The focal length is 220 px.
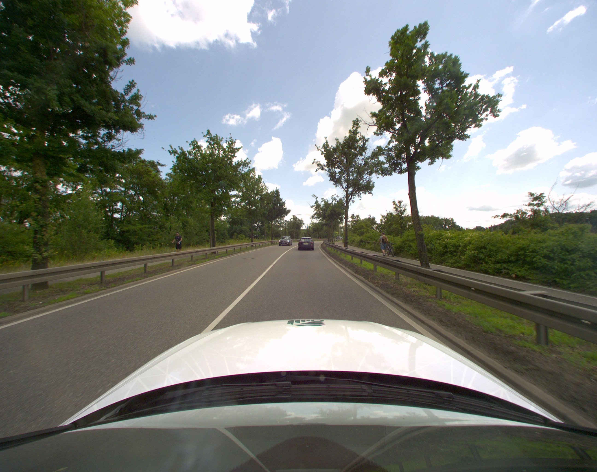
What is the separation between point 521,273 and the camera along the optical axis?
21.9ft

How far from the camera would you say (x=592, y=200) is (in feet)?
34.2

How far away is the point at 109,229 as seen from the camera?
24757 mm

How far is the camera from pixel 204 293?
242 inches

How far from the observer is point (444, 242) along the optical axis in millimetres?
10527

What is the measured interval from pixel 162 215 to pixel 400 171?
34.7 metres

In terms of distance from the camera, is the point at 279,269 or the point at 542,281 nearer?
the point at 542,281

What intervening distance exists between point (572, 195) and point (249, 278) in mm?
16573

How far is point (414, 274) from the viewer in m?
5.08

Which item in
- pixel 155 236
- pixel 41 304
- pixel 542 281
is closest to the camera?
pixel 41 304

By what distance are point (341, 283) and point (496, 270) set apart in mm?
5330

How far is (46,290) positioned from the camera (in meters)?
6.02

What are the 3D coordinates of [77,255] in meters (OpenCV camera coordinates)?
(-14.04, 1.25, 13.91)

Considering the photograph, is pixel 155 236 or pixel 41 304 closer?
pixel 41 304

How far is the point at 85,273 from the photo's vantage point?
6.24 m

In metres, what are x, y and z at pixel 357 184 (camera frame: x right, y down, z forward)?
(4.05, -3.72, 16.60)

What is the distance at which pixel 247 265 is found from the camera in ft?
39.4

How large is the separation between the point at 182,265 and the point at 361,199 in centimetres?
1410

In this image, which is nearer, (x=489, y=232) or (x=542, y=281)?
(x=542, y=281)

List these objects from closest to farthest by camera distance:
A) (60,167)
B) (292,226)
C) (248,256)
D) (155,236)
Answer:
(60,167), (248,256), (155,236), (292,226)

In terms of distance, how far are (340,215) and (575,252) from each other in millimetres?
24692

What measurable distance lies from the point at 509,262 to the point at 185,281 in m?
11.0

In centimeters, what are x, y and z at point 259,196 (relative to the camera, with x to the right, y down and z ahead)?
(-600, -522, 3079)
